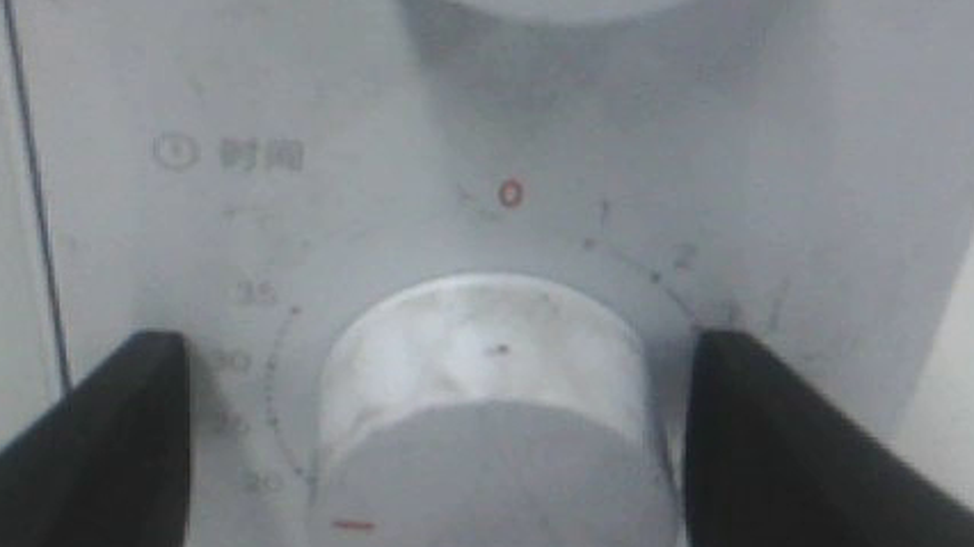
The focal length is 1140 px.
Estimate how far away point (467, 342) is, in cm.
10.9
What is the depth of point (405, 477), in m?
0.107
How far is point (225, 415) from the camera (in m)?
0.126
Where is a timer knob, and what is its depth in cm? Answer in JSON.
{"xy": [485, 454], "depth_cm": 10.6}
